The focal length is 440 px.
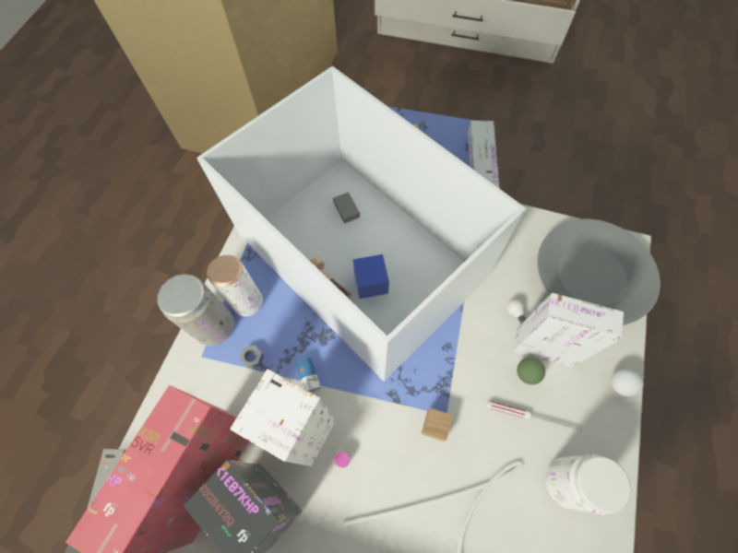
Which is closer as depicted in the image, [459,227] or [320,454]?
[320,454]

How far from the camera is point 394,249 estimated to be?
798 mm

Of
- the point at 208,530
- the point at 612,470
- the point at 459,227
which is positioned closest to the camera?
the point at 208,530

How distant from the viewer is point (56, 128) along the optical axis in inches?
79.90

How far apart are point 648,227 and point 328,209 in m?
1.518

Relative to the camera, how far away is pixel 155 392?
0.699m

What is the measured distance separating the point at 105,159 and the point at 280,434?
77.02 inches

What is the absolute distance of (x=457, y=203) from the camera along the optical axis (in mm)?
678

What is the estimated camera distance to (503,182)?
1.861 metres

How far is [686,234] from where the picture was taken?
5.715 ft

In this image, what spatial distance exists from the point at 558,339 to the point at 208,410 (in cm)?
47.3

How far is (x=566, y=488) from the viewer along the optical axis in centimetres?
56.3

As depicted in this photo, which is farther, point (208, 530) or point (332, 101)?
point (332, 101)

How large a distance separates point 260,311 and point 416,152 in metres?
0.372

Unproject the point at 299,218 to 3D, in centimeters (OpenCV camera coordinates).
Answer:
(-13.2, -11.0, 82.9)

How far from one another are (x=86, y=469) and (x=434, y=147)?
151.3 centimetres

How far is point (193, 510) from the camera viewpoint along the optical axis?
48.1cm

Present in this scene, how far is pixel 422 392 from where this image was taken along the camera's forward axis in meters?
0.692

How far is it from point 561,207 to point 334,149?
129.3 centimetres

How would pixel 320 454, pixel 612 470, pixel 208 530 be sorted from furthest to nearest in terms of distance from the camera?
pixel 320 454 → pixel 612 470 → pixel 208 530

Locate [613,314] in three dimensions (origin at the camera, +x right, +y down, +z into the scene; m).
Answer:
(0.321, 0.050, 0.572)

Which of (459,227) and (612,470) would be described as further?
(459,227)

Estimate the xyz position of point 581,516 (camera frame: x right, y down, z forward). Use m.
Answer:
(0.301, 0.340, 0.617)
